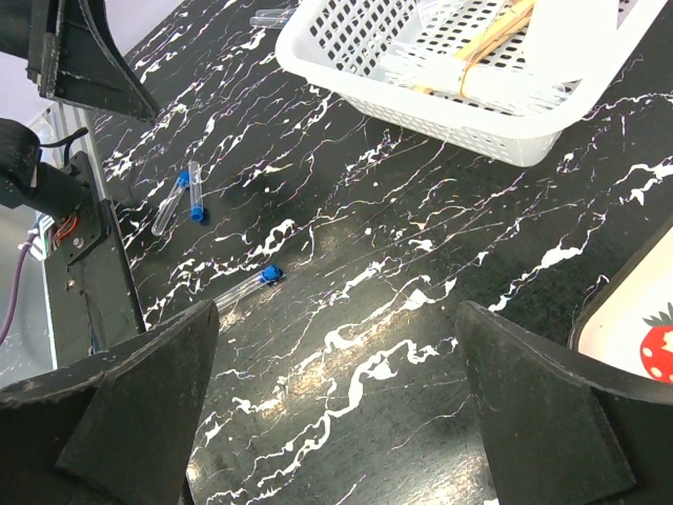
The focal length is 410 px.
To get the blue cap at 183,179 out of the picture by the shortest sideways route, do I slide it left or right?
Left
Moving the blue cap at 183,179 the least distance sideways to touch a side border, which border, right or left, would it touch?
Left
